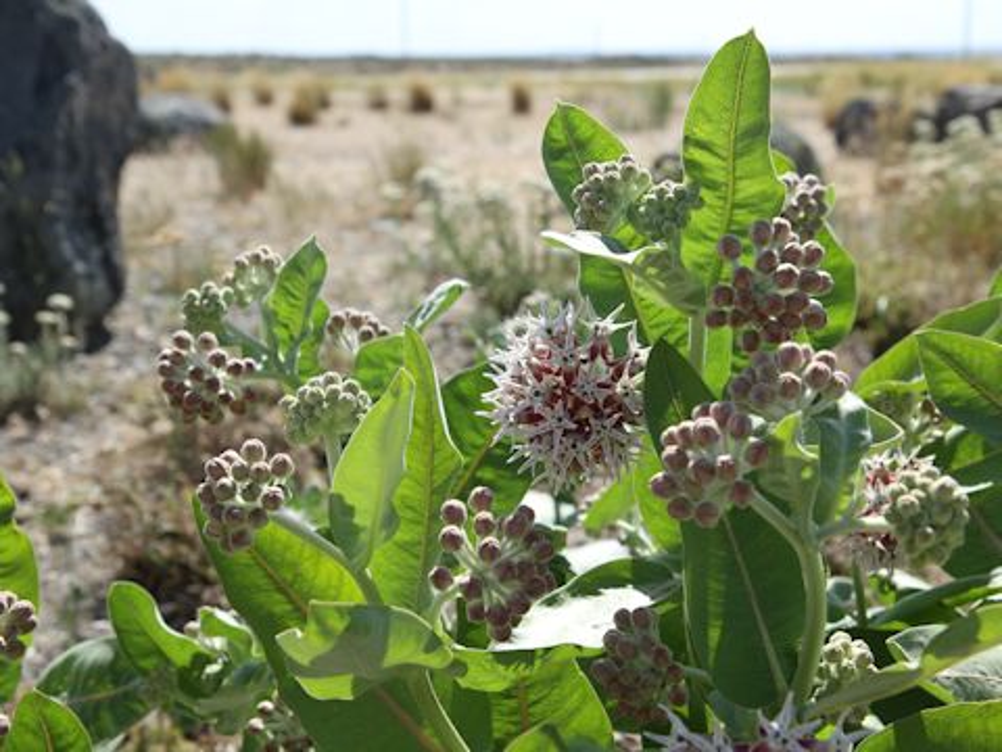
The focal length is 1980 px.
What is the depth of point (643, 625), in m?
0.734
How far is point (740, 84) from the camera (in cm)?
75.8
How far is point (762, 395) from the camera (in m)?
0.678
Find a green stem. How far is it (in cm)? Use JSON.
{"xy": [810, 621], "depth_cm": 70.7}
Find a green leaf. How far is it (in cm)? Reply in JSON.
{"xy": [418, 489], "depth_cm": 76.2}
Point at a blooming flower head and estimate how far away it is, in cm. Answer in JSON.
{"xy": [568, 393], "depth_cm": 76.3}
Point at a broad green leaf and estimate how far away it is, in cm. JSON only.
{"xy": [729, 161], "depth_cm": 76.8}
